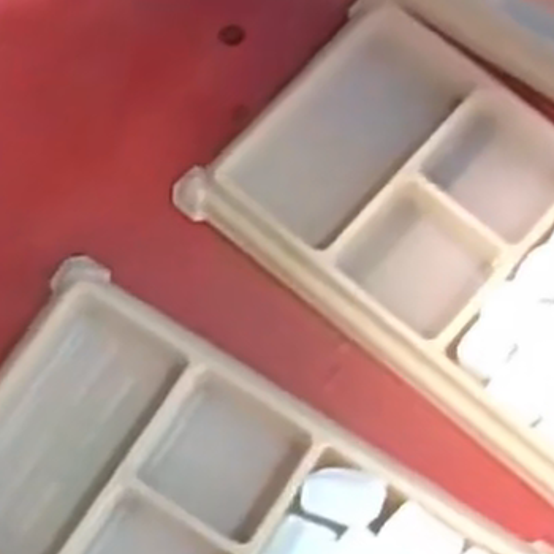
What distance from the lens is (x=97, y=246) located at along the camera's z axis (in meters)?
0.29

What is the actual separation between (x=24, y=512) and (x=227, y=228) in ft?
0.27

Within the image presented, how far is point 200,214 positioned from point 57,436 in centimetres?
6.5

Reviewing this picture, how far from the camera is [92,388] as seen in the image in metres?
0.28

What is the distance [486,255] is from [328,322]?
0.139 ft

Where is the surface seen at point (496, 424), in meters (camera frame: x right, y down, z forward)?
(0.051, 0.035, 0.274)

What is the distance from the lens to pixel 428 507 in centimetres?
26.2

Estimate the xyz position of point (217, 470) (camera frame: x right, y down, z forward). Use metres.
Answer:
(-0.014, 0.045, 0.269)

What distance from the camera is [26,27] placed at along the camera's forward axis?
1.031ft

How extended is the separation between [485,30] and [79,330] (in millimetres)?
131

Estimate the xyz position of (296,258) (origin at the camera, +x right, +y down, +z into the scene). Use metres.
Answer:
(0.005, -0.004, 0.283)

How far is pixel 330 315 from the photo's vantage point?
285mm

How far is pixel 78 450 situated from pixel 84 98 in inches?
3.68

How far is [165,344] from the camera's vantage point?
0.27 metres

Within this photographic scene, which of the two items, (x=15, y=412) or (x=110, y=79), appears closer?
(x=15, y=412)

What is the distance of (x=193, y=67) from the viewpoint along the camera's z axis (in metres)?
0.31

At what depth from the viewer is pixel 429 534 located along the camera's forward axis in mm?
261

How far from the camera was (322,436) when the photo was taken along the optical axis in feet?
0.87

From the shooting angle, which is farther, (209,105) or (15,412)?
(209,105)
